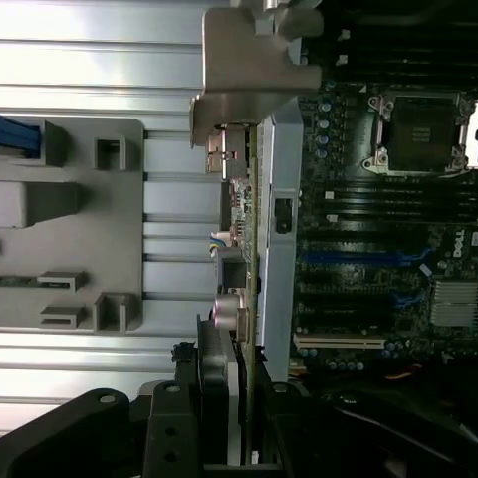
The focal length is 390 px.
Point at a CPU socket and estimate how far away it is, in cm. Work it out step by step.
Position in the image: (419, 133)
Opposite edges: (374, 132), (465, 135)
Span in the image = √((465 - 374)² + (135 - 132)²) = 91 px
Actual span ≈ 8.4 cm
Depth = focal length × actual span / span in the image = 390 × 8.4 / 91 = 36.0 cm
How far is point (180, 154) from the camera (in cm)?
37.7
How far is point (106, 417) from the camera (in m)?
0.09
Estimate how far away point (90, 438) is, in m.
0.09
